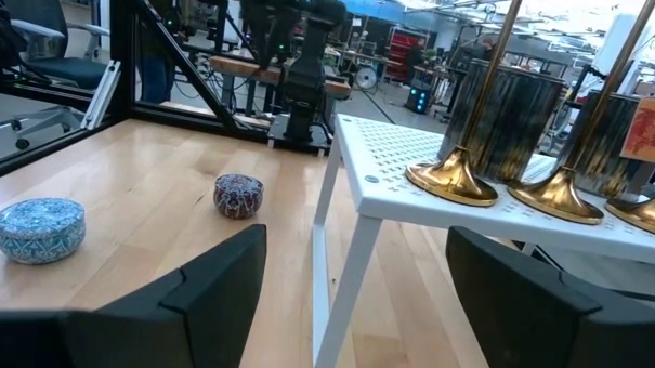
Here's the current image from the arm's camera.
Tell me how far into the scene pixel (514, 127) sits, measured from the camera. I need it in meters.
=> 0.254
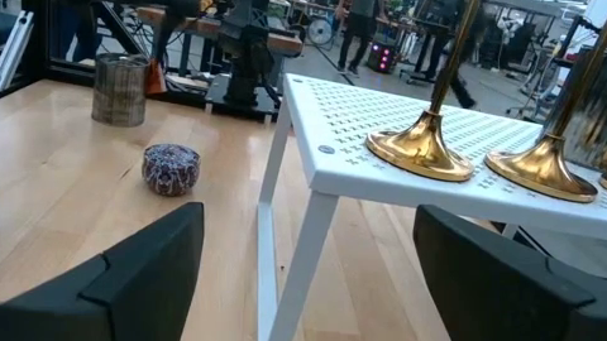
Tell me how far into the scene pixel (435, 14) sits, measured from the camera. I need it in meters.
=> 3.706
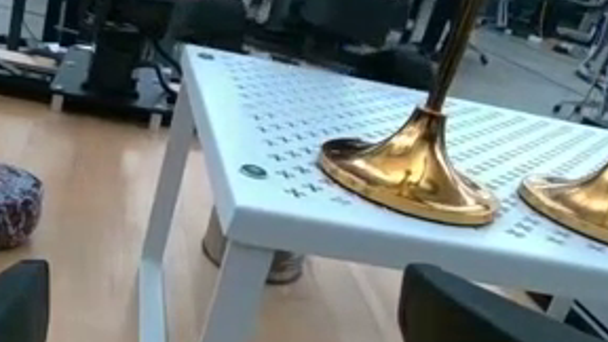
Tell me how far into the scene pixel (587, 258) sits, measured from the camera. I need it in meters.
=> 0.248
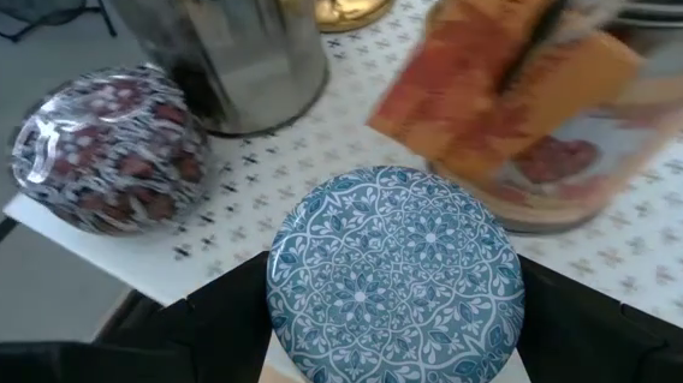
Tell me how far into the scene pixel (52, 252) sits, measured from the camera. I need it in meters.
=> 1.348
